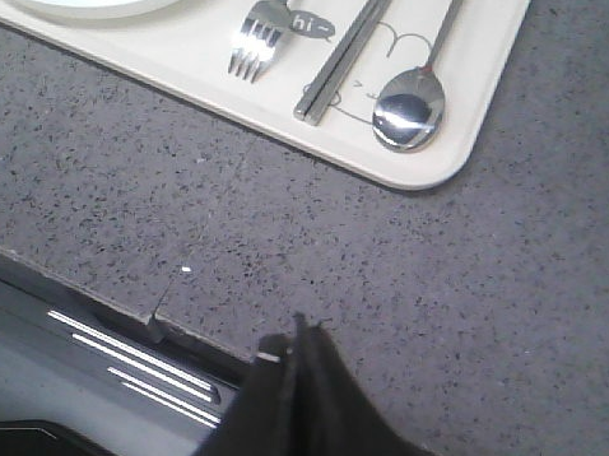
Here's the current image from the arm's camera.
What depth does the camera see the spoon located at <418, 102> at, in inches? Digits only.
13.2
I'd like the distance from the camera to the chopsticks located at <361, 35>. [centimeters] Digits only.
36.7
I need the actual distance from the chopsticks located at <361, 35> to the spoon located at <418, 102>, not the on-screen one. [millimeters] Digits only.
63
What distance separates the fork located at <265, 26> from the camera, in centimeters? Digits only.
35.1
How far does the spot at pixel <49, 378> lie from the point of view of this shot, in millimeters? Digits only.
1048
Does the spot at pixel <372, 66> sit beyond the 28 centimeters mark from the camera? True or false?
True
